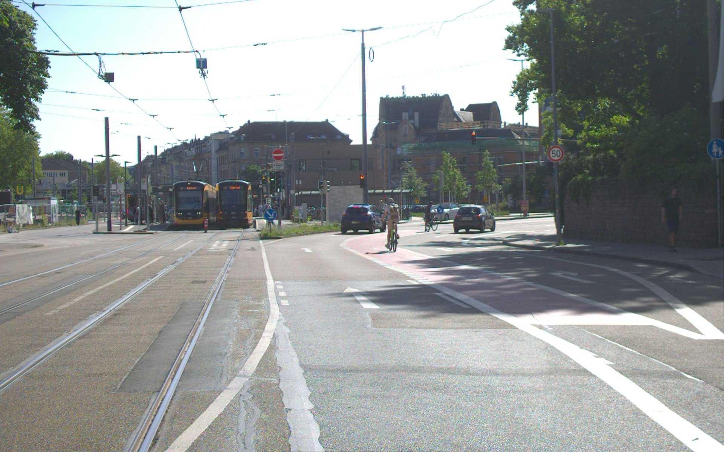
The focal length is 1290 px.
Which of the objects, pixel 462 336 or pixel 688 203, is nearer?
pixel 462 336

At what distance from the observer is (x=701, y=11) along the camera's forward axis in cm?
4989

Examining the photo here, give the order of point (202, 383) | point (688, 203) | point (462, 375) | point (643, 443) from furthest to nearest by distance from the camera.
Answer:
point (688, 203), point (462, 375), point (202, 383), point (643, 443)

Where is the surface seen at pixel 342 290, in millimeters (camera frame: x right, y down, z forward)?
(-296, 1197, 22507)

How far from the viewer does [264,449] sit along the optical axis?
8044 mm

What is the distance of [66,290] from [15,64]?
79.2ft

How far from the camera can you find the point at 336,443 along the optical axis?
8226 mm

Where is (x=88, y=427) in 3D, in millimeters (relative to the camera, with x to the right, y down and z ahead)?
(-1878, 1420, 8963)

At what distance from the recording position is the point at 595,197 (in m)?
51.8

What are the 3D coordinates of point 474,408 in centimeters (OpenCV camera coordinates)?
(87, 141, 978)

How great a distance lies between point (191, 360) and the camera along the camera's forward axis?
12.9 metres

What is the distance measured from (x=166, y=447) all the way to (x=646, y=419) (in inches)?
140

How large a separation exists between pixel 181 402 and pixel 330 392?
1341 mm

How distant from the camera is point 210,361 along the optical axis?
12.6 meters

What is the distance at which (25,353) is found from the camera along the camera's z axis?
1353cm

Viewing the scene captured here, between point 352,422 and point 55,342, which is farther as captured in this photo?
point 55,342

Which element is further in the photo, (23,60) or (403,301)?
(23,60)

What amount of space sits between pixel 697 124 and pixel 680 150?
1.24 metres

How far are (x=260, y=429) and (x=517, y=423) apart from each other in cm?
188

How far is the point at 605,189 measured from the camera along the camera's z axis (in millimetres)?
50469

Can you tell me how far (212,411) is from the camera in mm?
9496

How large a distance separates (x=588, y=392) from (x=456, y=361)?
2.03 meters

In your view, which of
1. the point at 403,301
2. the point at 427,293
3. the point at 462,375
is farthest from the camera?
the point at 427,293
